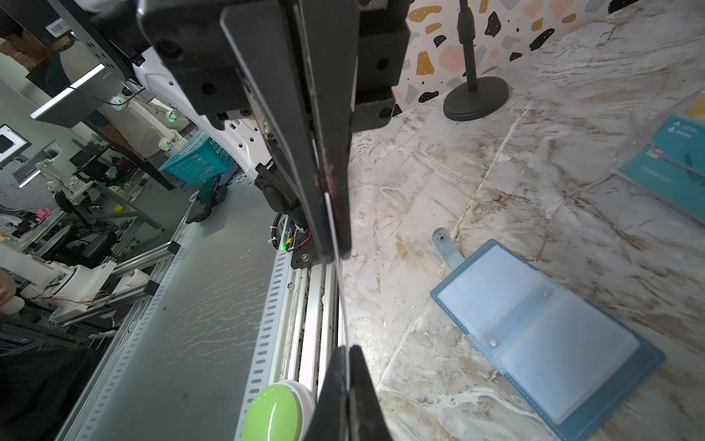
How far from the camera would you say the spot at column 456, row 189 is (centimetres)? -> 38.3
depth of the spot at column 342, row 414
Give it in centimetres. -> 6.4
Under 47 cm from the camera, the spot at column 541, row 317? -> yes
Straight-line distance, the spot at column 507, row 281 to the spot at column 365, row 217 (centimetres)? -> 22.9
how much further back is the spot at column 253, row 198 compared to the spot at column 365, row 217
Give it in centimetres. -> 23.5
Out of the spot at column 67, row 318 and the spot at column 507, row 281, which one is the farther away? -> spot at column 67, row 318
